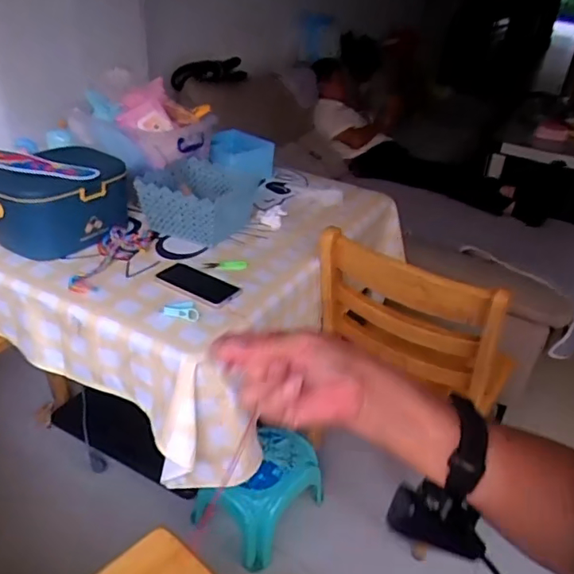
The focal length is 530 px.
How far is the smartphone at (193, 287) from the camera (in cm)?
107.0
